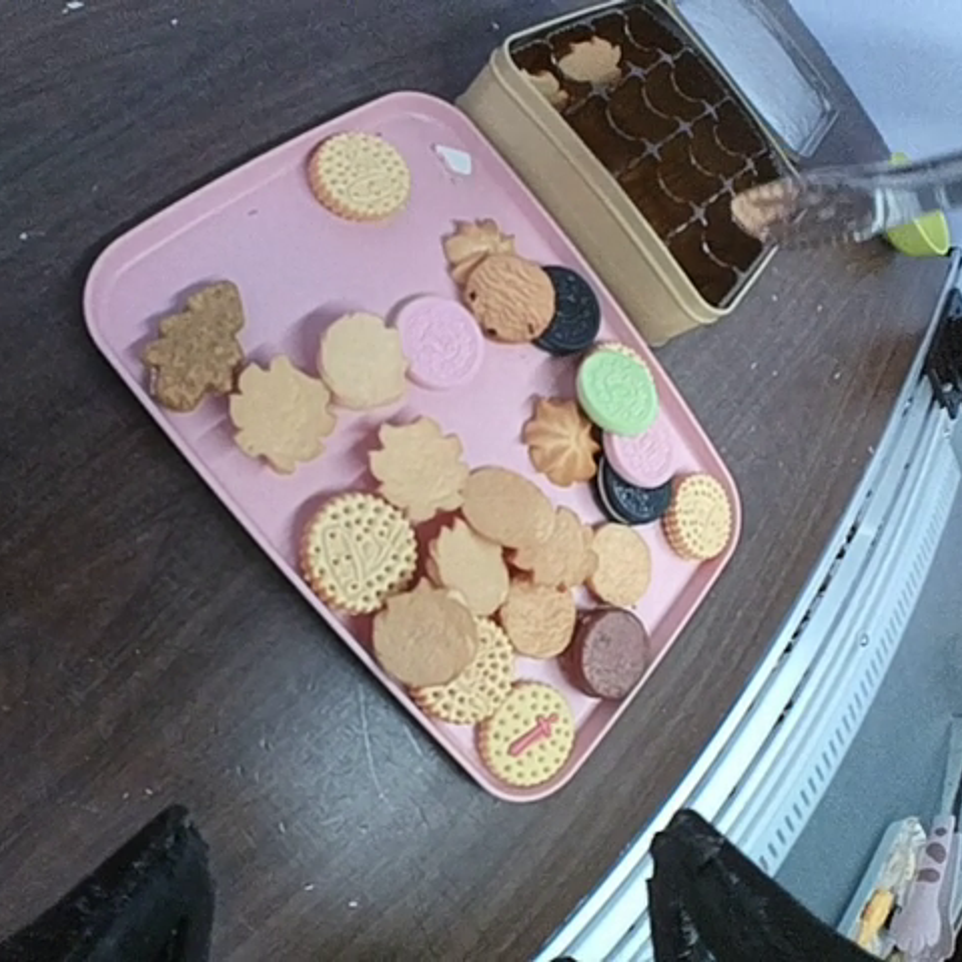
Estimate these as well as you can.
How far ahead along the tool axis is the pink tray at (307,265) from the TCP? Tell me briefly.
Around 23.6 centimetres forward.
The pink tray, left or right of the fingertips, and how much? Tell me briefly.
Around 5.5 centimetres to the left.
In the wrist camera image, does the gripper need to move up or down to point straight at the pink tray? Tell me briefly.
Up.
